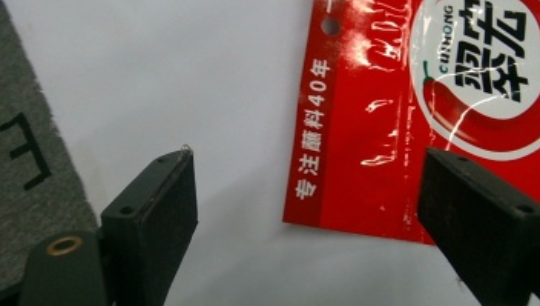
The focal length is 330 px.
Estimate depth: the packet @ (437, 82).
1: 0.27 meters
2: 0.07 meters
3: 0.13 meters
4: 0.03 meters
3

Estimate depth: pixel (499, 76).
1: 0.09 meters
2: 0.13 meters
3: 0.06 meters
2

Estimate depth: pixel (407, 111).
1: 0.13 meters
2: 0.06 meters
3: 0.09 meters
1

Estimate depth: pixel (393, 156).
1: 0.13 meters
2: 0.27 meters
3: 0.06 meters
1

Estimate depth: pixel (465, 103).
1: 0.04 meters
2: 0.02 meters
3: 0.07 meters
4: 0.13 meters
4

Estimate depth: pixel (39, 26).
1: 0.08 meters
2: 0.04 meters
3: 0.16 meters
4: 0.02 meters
3

